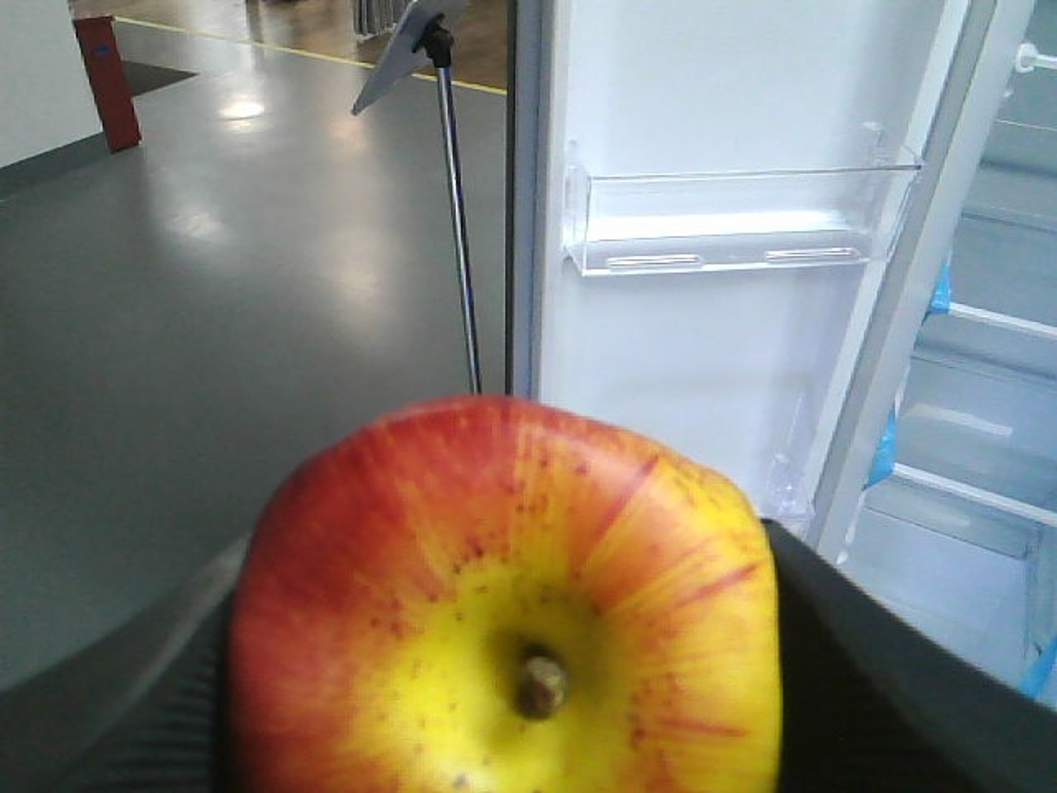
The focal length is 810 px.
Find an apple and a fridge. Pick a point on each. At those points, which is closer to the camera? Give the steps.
Apple: pixel (501, 595), depth ~ 8.9 cm
Fridge: pixel (783, 207), depth ~ 73.0 cm
Compare the depths: 8.9 < 73.0
Answer: apple
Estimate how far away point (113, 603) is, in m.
1.723
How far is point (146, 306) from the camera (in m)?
2.678
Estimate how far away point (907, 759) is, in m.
0.069
